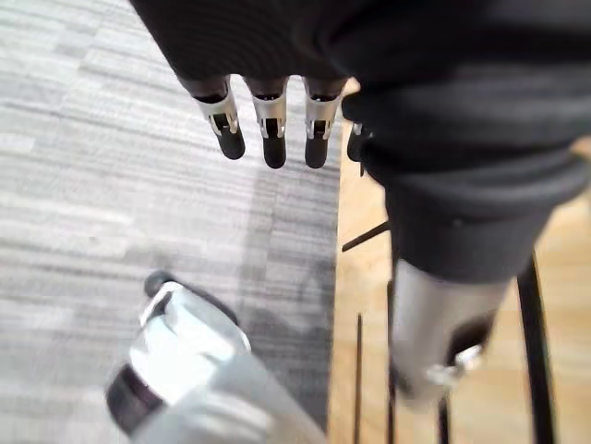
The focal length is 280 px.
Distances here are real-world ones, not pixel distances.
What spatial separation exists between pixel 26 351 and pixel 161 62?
0.67 meters

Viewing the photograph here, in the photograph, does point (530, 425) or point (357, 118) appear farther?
point (530, 425)

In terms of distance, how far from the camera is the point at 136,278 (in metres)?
0.56

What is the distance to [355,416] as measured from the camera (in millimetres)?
433

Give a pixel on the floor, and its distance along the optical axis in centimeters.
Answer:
(92, 139), 60.4 centimeters

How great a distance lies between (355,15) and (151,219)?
0.63m

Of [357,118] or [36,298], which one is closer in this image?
[357,118]

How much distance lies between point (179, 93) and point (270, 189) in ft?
1.05

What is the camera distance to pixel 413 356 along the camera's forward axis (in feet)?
0.35

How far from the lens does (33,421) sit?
1.513 ft

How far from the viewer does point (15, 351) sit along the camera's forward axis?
47.6cm

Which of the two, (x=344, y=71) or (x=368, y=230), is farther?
(x=368, y=230)

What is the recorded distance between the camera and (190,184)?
0.64m

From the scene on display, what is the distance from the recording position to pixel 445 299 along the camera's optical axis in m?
0.08

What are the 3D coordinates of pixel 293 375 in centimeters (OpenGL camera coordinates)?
(-1.9, -30.4, -58.9)

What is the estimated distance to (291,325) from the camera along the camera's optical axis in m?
0.61

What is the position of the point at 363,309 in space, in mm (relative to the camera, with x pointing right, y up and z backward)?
(103, -132, -470)

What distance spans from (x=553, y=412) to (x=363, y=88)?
0.881 feet
